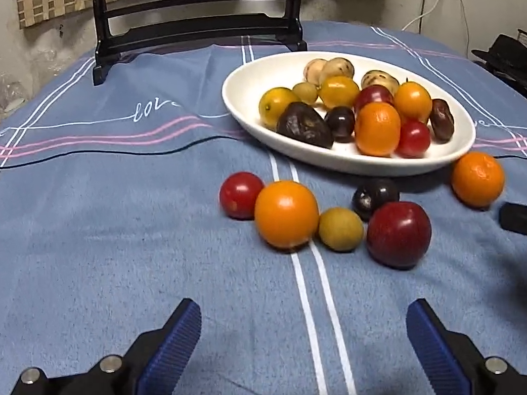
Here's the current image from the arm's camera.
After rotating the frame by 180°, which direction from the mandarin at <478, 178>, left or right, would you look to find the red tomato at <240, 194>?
Right.
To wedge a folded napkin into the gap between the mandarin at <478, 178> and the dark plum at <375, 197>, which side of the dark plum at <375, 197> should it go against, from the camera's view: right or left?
Right.
